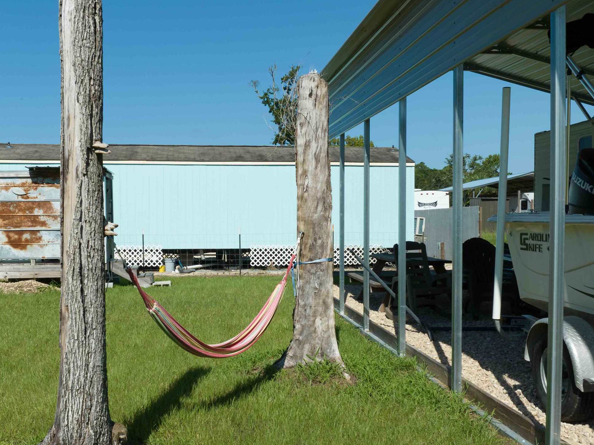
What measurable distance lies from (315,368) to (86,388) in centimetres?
246

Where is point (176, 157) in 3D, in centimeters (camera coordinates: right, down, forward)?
(-350, -187, 1627)

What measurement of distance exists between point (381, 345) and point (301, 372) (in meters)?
1.74

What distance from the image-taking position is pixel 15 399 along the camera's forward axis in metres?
4.26

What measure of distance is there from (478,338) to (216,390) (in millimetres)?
3958

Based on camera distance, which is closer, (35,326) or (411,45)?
(411,45)

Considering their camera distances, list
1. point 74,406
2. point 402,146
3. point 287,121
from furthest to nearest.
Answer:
point 287,121
point 402,146
point 74,406

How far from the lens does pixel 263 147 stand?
18850 millimetres

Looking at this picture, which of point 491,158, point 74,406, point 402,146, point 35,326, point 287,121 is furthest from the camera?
point 491,158

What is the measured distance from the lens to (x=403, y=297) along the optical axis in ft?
19.3

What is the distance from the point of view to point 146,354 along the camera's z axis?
5852mm

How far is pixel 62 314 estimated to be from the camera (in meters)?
3.08

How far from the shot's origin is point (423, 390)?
187 inches

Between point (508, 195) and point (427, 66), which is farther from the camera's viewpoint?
point (508, 195)

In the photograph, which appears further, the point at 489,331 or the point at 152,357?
the point at 489,331

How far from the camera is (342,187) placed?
862cm

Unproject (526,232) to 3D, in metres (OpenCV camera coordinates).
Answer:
(1.94, 0.09, 5.07)

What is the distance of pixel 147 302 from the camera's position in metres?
3.58

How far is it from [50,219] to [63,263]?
8832mm

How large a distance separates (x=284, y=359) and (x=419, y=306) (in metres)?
3.59

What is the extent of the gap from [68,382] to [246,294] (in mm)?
7764

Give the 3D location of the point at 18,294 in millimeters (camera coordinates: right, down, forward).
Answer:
(-5228, 1352, 10084)

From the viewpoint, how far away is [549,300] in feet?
11.0
